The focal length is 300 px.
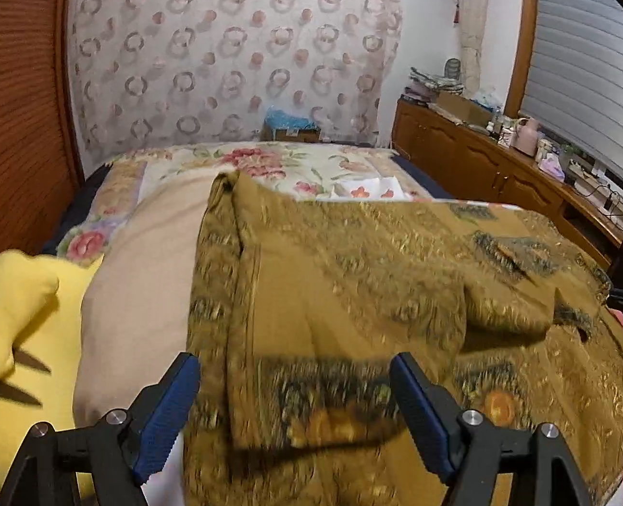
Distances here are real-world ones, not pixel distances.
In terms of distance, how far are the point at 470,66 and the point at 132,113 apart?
89.56 inches

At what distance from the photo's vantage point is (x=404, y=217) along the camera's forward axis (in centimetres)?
34.2

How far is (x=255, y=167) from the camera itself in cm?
110.3

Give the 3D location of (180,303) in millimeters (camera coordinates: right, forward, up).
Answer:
(-84, 176, -32)

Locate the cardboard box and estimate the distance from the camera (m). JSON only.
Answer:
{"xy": [291, 134], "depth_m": 1.763}

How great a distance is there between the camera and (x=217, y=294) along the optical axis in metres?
0.18

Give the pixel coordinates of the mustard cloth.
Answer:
[350, 306]

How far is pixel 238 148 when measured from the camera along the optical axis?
1.26m

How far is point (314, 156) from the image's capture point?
1.29 meters

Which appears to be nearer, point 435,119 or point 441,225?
point 441,225

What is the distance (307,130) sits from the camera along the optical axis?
5.822ft

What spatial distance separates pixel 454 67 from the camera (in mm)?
1775

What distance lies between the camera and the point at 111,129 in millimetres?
1499

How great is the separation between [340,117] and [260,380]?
210.5cm

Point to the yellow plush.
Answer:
(27, 344)

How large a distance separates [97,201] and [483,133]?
6.262ft

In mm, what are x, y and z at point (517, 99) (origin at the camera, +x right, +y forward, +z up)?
(1354, 1409, 1041)

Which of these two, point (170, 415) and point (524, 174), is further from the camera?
point (524, 174)

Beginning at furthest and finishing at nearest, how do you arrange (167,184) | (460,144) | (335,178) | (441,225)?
(460,144)
(335,178)
(441,225)
(167,184)

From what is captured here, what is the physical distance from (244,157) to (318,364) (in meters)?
1.16
